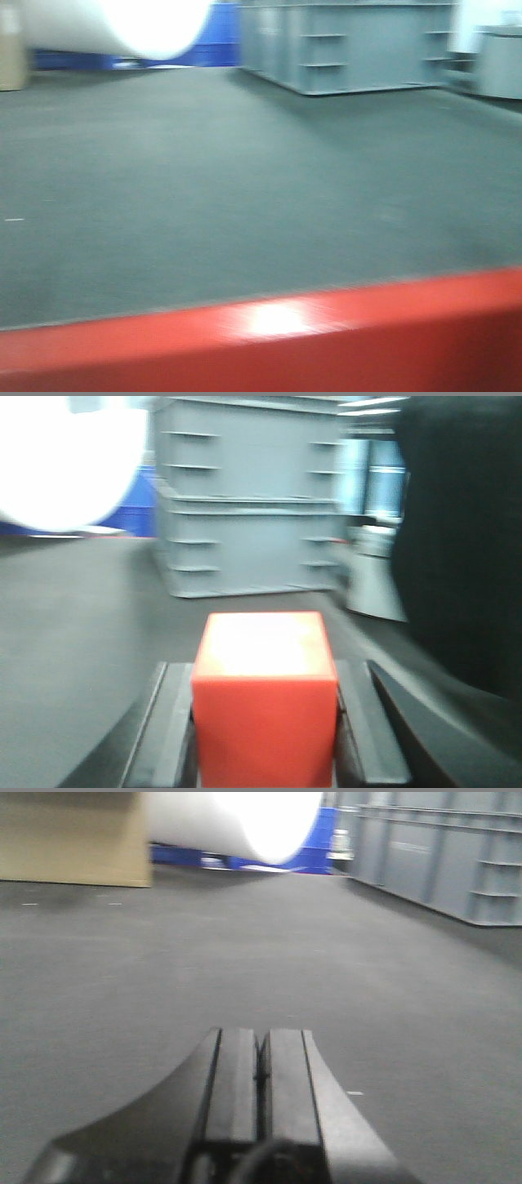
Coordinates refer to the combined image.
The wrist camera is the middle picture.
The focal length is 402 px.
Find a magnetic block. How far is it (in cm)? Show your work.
Pixel: (265, 709)
Opposite edges: (192, 701), (340, 698)
Apparent size = sqrt((340 - 192)**2 + (701 - 698)**2) = 148 px
Physical size ~ 3.2 cm
Distance = focal length * physical size / apparent size = 402 * 3.2 / 148 = 8.7 cm
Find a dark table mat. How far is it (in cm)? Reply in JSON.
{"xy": [74, 633], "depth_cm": 73.2}
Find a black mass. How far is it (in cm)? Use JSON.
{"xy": [460, 543], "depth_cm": 57.9}
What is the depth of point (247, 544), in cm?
91.6
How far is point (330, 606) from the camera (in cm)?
91.9
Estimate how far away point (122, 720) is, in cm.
8.5
